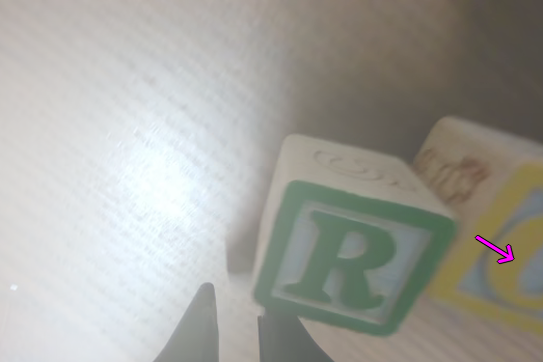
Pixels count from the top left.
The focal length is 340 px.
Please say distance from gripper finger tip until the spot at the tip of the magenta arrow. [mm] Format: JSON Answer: {"result_mm": 66}
